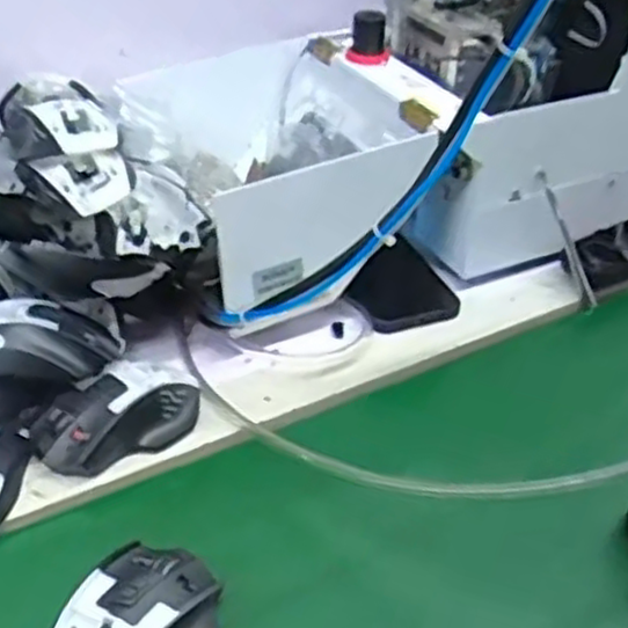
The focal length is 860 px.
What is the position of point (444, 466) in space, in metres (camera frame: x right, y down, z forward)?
(0.093, 0.108, 0.607)

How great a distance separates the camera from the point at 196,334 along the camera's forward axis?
65.9 centimetres

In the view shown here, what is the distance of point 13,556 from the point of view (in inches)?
19.46

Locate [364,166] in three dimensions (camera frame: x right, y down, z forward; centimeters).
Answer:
(3.5, -10.2, 58.8)

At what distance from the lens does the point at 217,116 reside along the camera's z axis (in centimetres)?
76.1

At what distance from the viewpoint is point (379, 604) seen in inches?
19.67

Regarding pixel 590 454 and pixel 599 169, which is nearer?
pixel 590 454

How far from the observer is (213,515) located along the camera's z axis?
531 millimetres

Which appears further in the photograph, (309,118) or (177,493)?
(309,118)

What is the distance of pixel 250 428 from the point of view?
571 millimetres

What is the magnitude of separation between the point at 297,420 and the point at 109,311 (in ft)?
0.518

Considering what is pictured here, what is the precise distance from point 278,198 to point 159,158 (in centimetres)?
15.7

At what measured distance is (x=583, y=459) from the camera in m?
0.620

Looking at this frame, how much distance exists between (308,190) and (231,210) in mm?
54

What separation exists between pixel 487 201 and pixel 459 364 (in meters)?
0.137

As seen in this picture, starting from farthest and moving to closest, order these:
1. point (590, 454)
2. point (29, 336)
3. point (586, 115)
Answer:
point (586, 115)
point (590, 454)
point (29, 336)

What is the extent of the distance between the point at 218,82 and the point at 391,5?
0.160 metres

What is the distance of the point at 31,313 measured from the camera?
0.559 meters

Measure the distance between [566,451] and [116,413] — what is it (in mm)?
322

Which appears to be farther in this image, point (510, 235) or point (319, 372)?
point (510, 235)

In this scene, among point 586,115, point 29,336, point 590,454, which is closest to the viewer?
point 29,336

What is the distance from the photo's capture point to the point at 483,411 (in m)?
0.635

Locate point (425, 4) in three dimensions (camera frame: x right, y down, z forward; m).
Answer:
(0.092, -0.255, 0.703)
